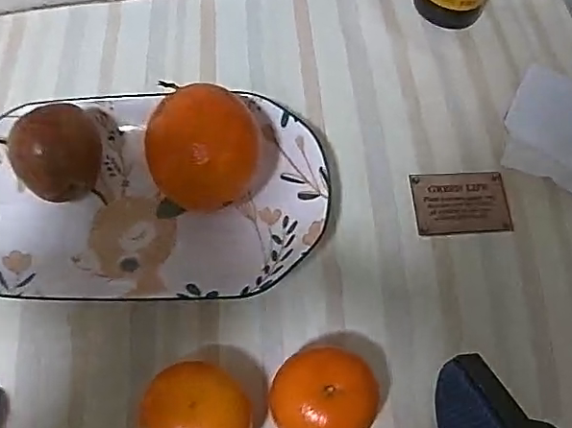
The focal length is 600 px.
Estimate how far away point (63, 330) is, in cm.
38.6
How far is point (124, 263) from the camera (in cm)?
39.6
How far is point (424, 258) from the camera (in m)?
0.387
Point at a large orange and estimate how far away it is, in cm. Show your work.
Position in the image: (201, 134)
Endpoints: (202, 83), (202, 210)
Size in pixels = 210 - 83 = 127 px
True size ≈ 7.9 cm
Depth = focal length * true size / size in pixels = 600 * 7.9 / 127 = 37.3 cm
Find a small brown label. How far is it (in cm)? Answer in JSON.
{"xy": [473, 199], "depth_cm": 40.3}
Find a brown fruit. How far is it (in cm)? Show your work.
Position in the image: (57, 143)
Endpoints: (54, 103), (54, 202)
Size in pixels = 202 - 103 = 99 px
True size ≈ 6.6 cm
Depth = focal length * true size / size in pixels = 600 * 6.6 / 99 = 40.0 cm
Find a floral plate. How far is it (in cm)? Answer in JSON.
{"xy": [115, 242], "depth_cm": 40.4}
